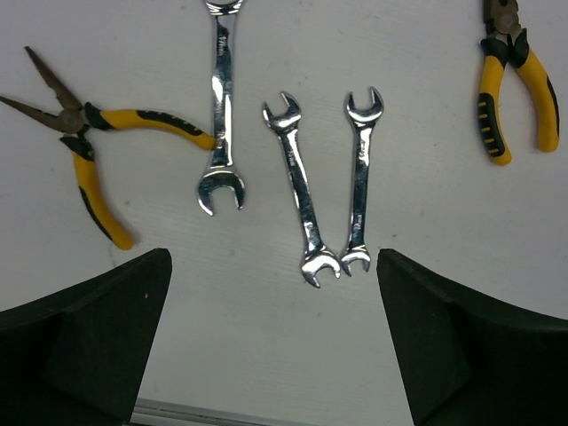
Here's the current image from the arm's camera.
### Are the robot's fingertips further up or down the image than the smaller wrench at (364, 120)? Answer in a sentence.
In the image, the robot's fingertips appear further down.

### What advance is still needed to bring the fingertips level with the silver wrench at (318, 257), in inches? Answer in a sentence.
The forward distance from the fingertips along the gripper's pointing direction to the silver wrench at (318, 257) is 2.9 inches.

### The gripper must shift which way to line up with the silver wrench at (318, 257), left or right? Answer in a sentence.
Horizontally, the silver wrench at (318, 257) is offset from the gripper to the right.

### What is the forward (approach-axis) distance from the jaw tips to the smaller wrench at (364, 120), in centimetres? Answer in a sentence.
The remaining forward travel before the fingers are even with the smaller wrench at (364, 120) is 14.8 centimetres.

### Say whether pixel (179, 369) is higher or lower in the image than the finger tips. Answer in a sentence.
Pixel (179, 369) is lower in the image.

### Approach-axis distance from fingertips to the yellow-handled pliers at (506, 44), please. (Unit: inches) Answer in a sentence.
The forward distance from the fingertips along the gripper's pointing direction to the yellow-handled pliers at (506, 44) is 7.1 inches.

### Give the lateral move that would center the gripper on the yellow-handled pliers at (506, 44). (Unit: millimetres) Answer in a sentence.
The side-to-side move that centers the gripper on the yellow-handled pliers at (506, 44) is 170 millimetres to the right.

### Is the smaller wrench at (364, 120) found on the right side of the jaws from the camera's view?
Yes

